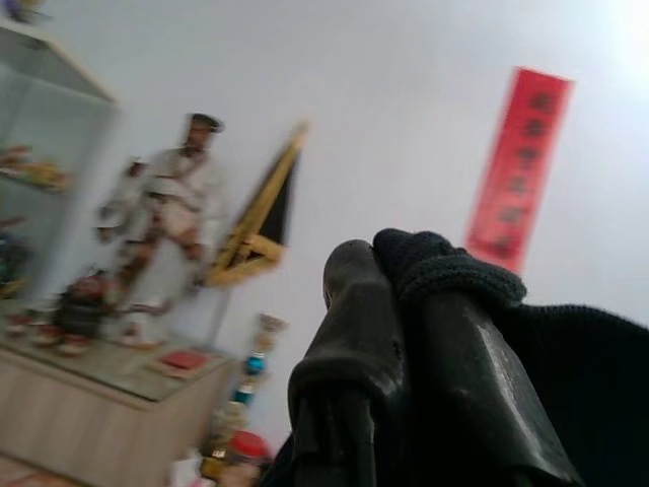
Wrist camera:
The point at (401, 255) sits 8 centimetres from the camera.
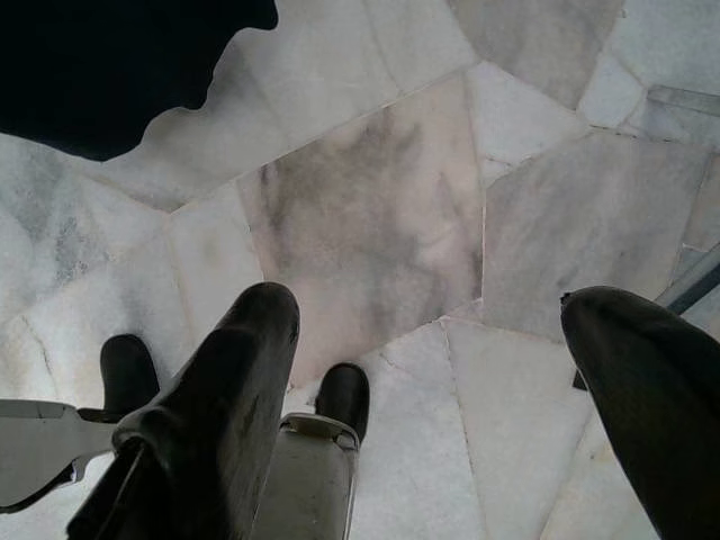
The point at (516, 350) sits 62 centimetres from the camera.
